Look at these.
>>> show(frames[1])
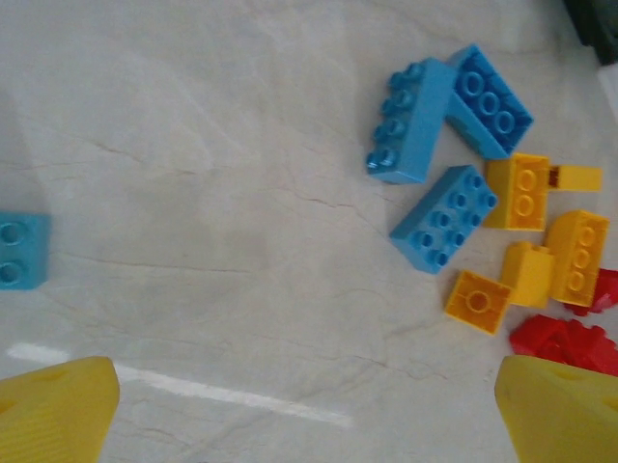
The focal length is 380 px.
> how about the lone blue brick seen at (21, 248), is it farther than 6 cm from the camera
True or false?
true
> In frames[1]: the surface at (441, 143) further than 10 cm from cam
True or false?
true
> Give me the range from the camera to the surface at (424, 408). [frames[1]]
approx. 25.3 cm
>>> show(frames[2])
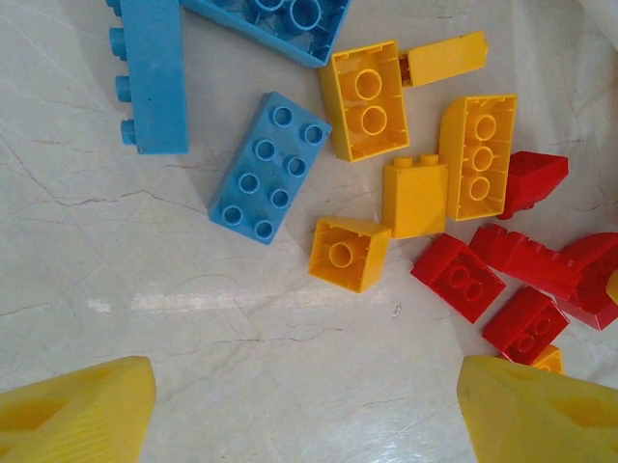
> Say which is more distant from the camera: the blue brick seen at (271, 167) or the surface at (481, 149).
the surface at (481, 149)
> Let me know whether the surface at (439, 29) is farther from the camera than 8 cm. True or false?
true
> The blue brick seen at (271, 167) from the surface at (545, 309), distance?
approx. 20.8 cm
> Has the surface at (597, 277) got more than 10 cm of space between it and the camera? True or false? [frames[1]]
true
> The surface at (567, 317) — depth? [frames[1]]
approx. 29.0 cm
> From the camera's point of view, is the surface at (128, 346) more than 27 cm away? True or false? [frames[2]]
false
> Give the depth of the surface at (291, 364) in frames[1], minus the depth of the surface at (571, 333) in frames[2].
-7.8 cm
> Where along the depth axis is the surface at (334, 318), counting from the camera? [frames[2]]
approx. 22.8 cm
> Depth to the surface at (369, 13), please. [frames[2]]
approx. 18.0 cm
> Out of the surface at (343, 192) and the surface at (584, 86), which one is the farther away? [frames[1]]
the surface at (584, 86)
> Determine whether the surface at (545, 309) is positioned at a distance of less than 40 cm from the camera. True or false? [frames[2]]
true
